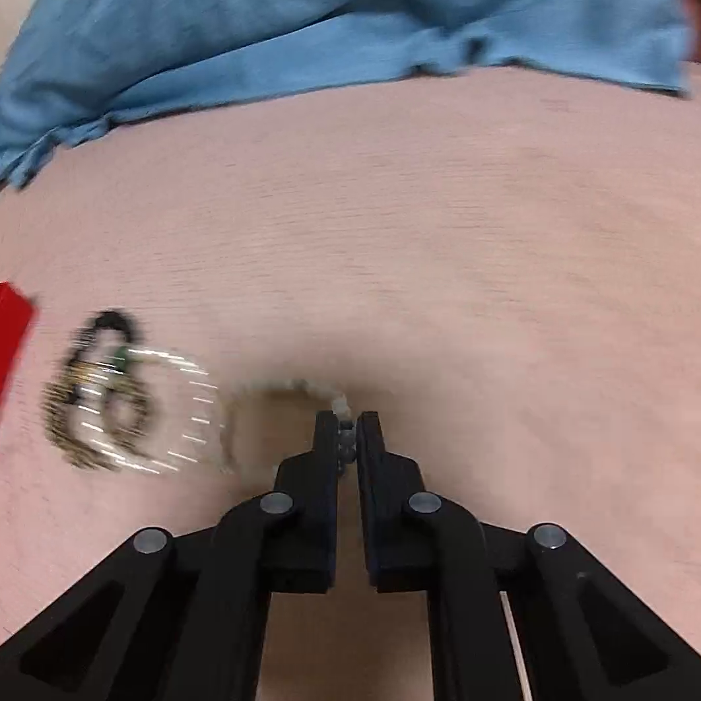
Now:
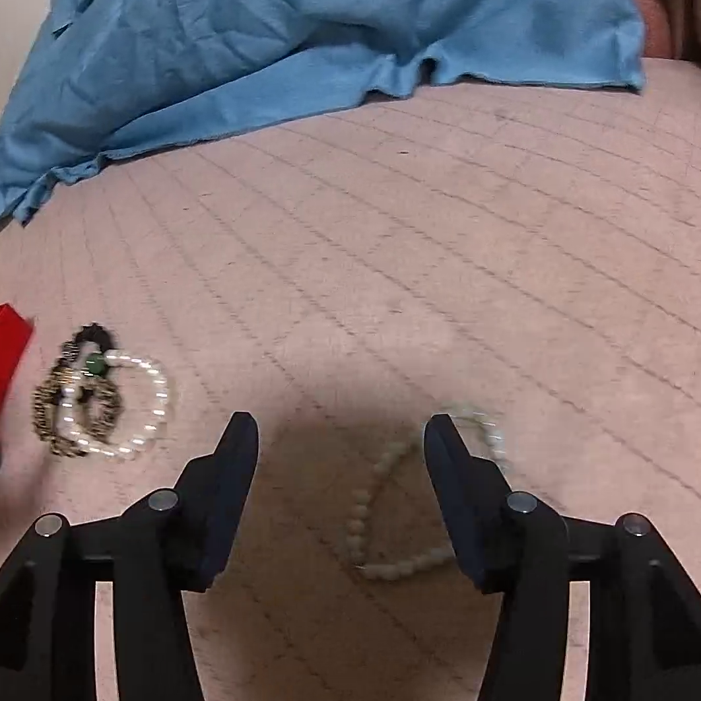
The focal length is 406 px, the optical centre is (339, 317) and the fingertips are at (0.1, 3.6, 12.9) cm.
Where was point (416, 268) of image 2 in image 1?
[479, 260]
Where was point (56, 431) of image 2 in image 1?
[73, 437]
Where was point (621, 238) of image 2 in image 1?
[670, 243]
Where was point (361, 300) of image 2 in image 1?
[424, 291]
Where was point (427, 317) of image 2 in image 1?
[491, 313]
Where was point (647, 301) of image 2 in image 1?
[698, 309]
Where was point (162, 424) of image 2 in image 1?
[204, 433]
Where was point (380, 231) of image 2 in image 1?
[435, 215]
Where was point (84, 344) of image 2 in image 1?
[103, 333]
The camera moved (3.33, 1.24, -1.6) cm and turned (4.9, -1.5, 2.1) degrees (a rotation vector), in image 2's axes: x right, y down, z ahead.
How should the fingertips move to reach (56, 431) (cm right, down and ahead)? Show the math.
In image 1: (73, 437)
Lens distortion: too large to triangulate
Estimated depth ≈ 18.4 cm
Right of the camera ≈ -16.2 cm
Down from the camera ≈ 6.5 cm
From the fingertips = (right, down, depth) - fingertips = (-16.2, 6.5, 18.4) - (0.1, 3.6, 12.9) = (-16.3, 2.9, 5.5) cm
Between the fingers? no
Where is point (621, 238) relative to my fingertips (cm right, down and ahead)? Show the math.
In image 1: (670, 243)
Lens distortion: too large to triangulate
Estimated depth ≈ 16.9 cm
Right of the camera ≈ 14.5 cm
Down from the camera ≈ -4.1 cm
From the fingertips = (right, down, depth) - fingertips = (14.5, -4.1, 16.9) - (0.1, 3.6, 12.9) = (14.4, -7.7, 4.0) cm
Between the fingers? no
